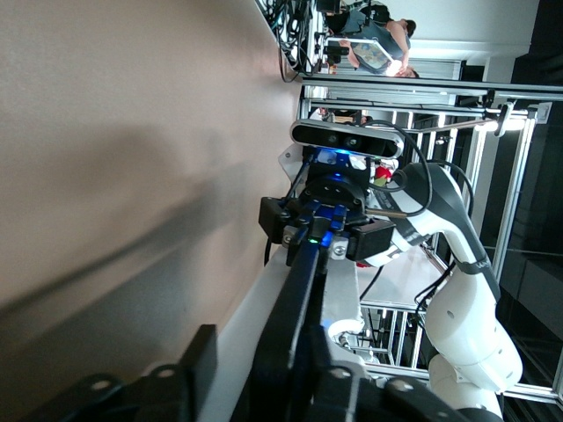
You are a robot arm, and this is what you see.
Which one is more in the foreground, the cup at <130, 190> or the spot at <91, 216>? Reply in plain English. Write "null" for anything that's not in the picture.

null

Is the spot at <109, 104> more remote from the camera than the spot at <146, 64>? Yes or no?

No

When you look at this photo, can you tell me which of the two, the spot at <142, 262> or the bar at <295, 299>, is positioned farther away from the camera that took it? Reply in plain English. Write "null" for anything that's not in the picture.

The spot at <142, 262> is further.

Give me the depth of the spot at <179, 363>. Reply in plain English.

The spot at <179, 363> sits about 12.5 cm away.

